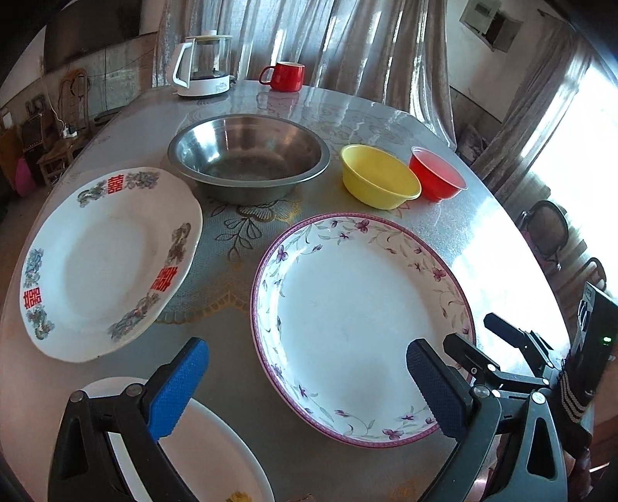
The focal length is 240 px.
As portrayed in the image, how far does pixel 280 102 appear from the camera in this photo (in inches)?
17.99

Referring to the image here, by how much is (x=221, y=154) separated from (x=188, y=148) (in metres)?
0.049

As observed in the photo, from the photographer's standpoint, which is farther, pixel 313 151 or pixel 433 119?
pixel 433 119

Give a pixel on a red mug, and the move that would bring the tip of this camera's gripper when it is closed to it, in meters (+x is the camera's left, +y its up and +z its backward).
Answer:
(284, 75), offset (0.062, 0.556, -0.348)

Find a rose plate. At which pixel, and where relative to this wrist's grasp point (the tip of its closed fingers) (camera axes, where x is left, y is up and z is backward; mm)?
(209, 456), offset (62, -83, 25)

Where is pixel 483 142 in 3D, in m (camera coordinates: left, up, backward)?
(-1.854, 1.345, -1.714)

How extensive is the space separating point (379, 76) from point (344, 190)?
1642mm

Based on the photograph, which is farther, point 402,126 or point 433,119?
point 433,119

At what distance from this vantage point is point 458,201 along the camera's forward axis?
38.5 centimetres

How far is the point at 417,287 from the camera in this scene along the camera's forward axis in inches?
8.80

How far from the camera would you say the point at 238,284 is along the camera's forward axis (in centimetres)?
19.1

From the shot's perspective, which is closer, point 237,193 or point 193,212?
point 193,212

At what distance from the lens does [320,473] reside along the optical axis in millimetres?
121

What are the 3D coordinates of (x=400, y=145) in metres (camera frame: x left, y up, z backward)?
(-0.215, 0.287, -0.464)

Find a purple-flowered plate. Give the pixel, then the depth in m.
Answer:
(359, 321), 0.191 m

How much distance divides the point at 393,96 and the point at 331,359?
72.80 inches

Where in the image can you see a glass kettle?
(205, 66)

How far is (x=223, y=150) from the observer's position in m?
0.254

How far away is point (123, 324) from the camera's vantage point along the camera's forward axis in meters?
0.115

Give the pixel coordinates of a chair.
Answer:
(549, 228)

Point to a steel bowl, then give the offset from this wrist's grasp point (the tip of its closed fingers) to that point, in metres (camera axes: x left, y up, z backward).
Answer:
(247, 155), offset (0.076, 0.181, -0.141)

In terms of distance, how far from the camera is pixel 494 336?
8.85 inches

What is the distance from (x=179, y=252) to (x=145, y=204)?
92 millimetres
